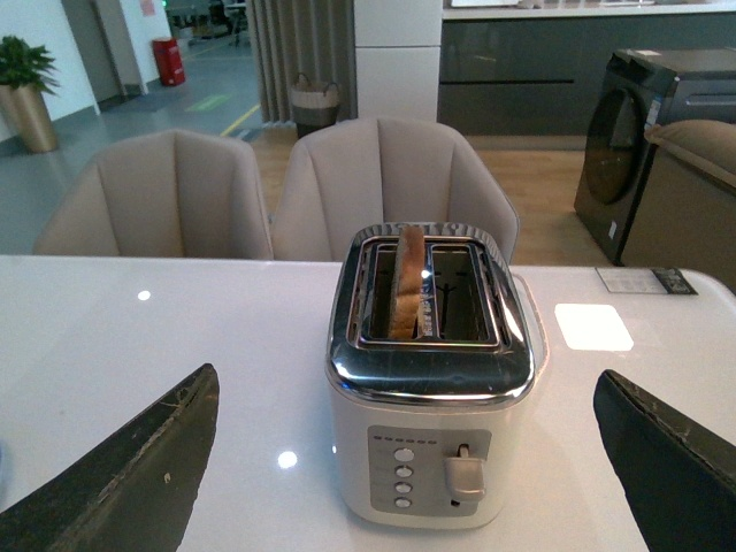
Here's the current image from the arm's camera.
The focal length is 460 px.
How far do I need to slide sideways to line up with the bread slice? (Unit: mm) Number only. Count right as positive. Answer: +26
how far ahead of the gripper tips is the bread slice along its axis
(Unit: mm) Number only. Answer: 265
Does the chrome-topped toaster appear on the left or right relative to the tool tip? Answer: right
